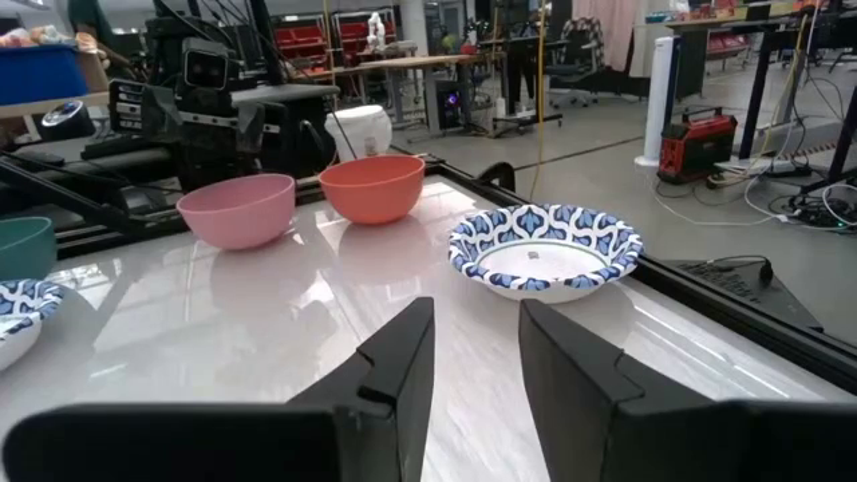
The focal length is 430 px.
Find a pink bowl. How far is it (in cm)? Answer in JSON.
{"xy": [236, 212], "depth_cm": 53.3}
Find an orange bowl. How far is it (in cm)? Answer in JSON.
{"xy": [372, 185], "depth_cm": 56.8}
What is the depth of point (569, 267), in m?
0.431
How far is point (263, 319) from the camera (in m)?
0.429
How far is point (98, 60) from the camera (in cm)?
185.7
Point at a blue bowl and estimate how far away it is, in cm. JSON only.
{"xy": [545, 252], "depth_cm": 46.2}
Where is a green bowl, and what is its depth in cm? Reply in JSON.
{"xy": [28, 241], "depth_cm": 52.4}
